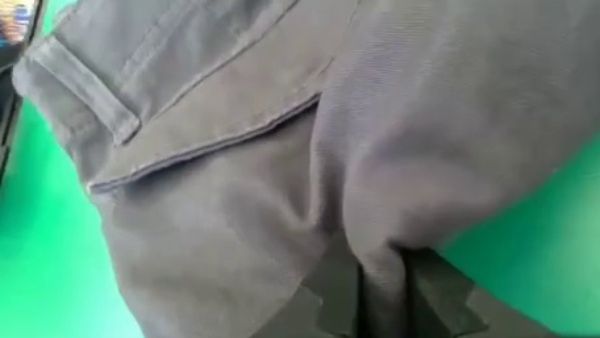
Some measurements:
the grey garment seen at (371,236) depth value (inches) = 3.5
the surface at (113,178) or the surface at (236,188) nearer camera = surface at (236,188)
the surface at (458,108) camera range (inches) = 3.9
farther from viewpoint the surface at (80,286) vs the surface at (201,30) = surface at (80,286)
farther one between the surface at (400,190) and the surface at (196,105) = surface at (196,105)
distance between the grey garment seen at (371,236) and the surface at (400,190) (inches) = 0.5
